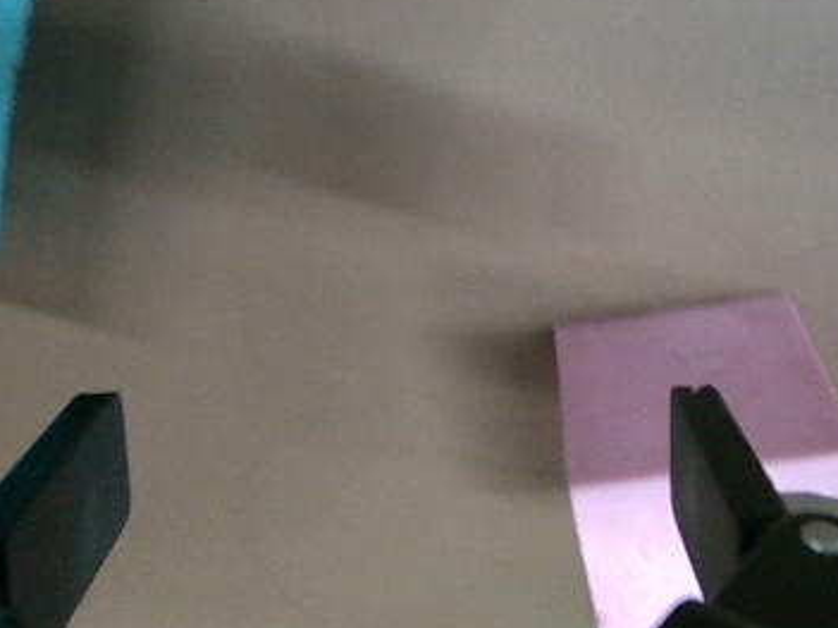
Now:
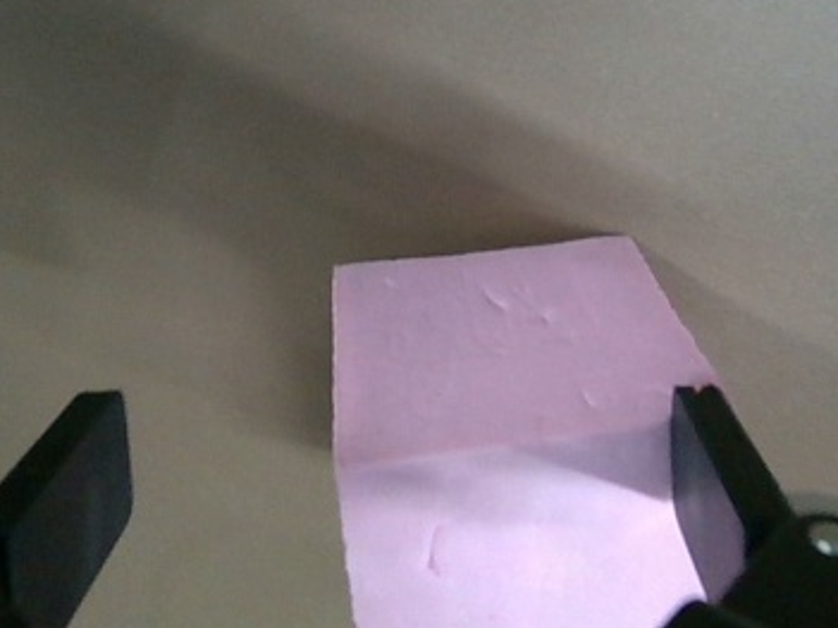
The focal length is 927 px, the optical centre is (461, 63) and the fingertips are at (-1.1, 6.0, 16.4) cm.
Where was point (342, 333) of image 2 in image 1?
[566, 384]
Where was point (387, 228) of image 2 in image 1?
[595, 303]
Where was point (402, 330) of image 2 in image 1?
[610, 379]
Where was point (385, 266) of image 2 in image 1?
[595, 328]
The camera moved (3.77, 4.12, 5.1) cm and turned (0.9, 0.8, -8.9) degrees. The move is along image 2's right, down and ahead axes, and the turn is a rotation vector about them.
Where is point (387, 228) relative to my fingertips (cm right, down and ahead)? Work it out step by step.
Match in image 1: (595, 303)
Lens distortion: small
With the camera's turn undone = (595, 303) rotated by (-0.9, -0.8, 8.9) degrees = (542, 335)
Shift in x = 542 − 387 = 155 px
Pixels from centre = 542 − 461 = 81 px
Depth = (focal length × move right − pixels from centre × move ahead) ÷ shift = (927 × 3.77 − 81 × 5.1) ÷ 155 = (3494.79 − 413.1) ÷ 155 = 3081.69 ÷ 155 = 19.9 cm
Right of the camera = (x − centre x) × depth ÷ focal length = (387 − 461) × 19.9 ÷ 927 = -1.6 cm
Down from the camera = (y − centre y) × depth ÷ focal length = (228 − 63) × 19.9 ÷ 927 = 3.5 cm
Offset = (right, down, depth) − fingertips = (-1.6, 3.5, 19.9) − (-1.1, 6.0, 16.4) = (-0.5, -2.5, 3.5) cm
Would the fingertips close on that exact spot? no
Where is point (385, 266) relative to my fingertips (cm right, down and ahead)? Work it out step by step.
Match in image 1: (595, 328)
Lens distortion: small
With the camera's turn undone = (595, 328) rotated by (-0.9, -0.8, 8.9) degrees = (539, 360)
Shift in x = 539 − 385 = 154 px
Pixels from centre = 539 − 461 = 78 px
Depth = (focal length × move right − pixels from centre × move ahead) ÷ shift = (927 × 3.77 − 78 × 5.1) ÷ 154 = (3494.79 − 397.8) ÷ 154 = 3096.99 ÷ 154 = 20.1 cm
Right of the camera = (x − centre x) × depth ÷ focal length = (385 − 461) × 20.1 ÷ 927 = -1.6 cm
Down from the camera = (y − centre y) × depth ÷ focal length = (266 − 63) × 20.1 ÷ 927 = 4.4 cm
Offset = (right, down, depth) − fingertips = (-1.6, 4.4, 20.1) − (-1.1, 6.0, 16.4) = (-0.5, -1.6, 3.7) cm
Would the fingertips close on that exact spot? no
